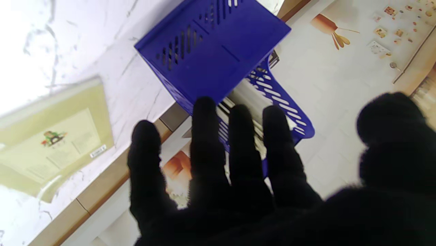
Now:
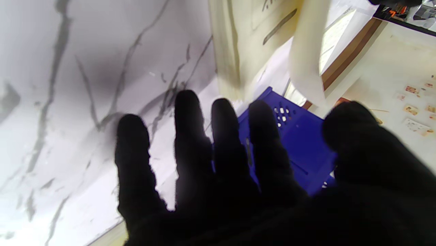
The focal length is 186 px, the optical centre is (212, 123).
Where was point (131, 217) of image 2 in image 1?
on the gripper
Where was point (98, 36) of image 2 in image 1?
out of view
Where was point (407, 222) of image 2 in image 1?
on the gripper
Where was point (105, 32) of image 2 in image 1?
out of view
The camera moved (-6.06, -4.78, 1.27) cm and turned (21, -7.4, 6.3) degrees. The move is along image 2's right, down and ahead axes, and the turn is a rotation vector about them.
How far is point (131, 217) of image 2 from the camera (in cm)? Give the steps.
In image 1: it moves with the camera, so can't triangulate
Estimated depth: about 8.1 cm
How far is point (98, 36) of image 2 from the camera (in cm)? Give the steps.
In image 1: out of view, so can't triangulate
Estimated depth: about 7.7 cm
